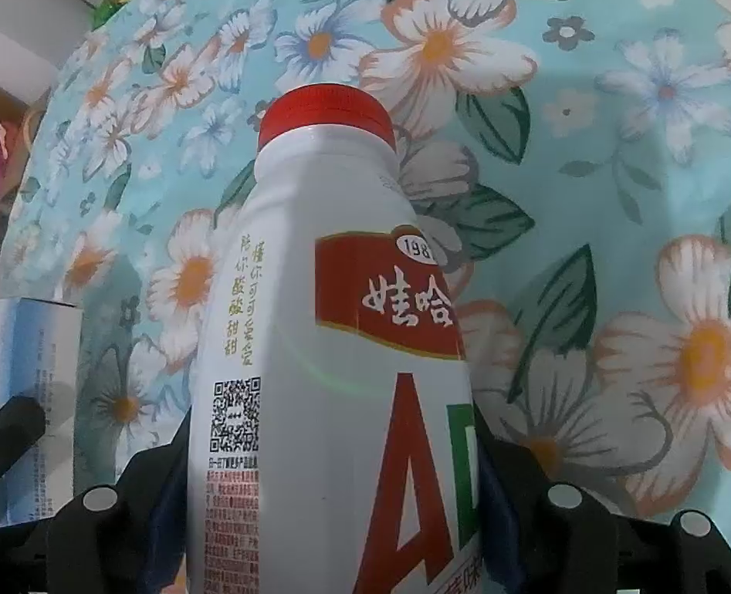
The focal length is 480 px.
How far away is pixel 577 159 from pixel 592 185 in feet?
0.033

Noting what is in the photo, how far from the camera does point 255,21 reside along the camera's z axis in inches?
9.13

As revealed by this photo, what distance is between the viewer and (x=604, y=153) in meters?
0.126

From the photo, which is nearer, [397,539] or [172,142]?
[397,539]

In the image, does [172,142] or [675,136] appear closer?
[675,136]

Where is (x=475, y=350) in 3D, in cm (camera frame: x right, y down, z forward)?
(3.1, 1.5, 13.0)

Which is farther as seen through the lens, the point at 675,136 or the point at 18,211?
the point at 18,211

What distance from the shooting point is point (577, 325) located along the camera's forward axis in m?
0.119

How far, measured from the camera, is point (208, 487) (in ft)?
0.260

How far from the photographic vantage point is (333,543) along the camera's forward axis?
0.234 feet

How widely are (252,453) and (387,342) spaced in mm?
32

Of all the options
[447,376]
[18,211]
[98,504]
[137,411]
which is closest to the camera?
[98,504]

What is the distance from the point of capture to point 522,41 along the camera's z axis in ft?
0.487

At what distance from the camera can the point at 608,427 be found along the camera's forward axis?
0.107 metres

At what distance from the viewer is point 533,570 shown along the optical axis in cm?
6.6

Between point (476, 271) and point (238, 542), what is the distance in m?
0.097

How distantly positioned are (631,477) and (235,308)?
0.337 ft

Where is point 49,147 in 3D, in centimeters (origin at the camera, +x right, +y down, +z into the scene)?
(-27.4, -13.1, 33.5)

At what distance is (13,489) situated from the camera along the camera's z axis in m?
0.138

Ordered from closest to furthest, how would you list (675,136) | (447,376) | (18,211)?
(447,376), (675,136), (18,211)

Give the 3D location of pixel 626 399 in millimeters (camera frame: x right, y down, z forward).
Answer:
(67, 26, 107)

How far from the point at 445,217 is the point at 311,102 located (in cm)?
5.4
